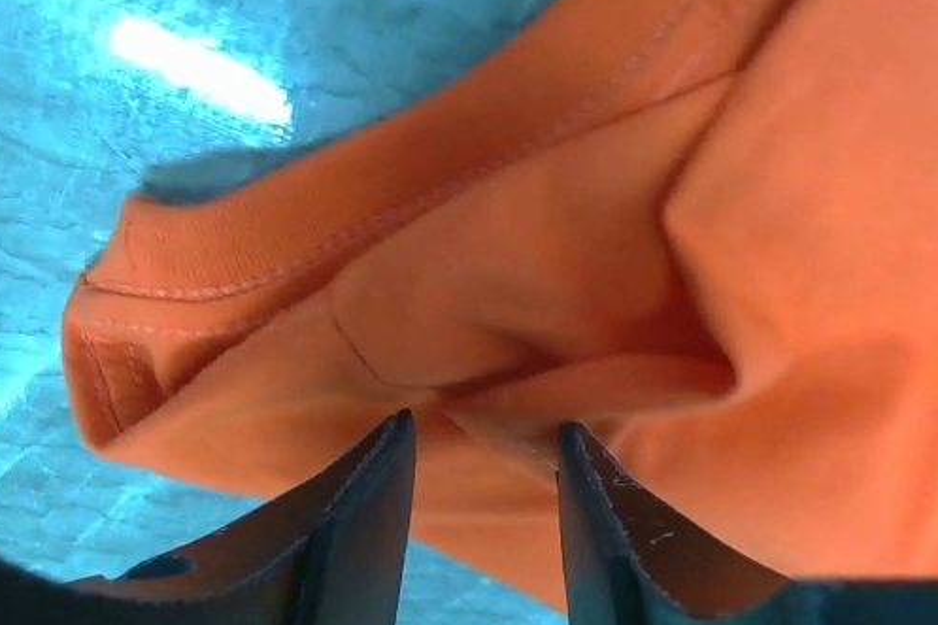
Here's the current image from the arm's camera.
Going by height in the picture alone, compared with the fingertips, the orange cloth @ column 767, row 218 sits higher.
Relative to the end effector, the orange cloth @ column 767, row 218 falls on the right.
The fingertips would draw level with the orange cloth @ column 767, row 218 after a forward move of 3.4cm.
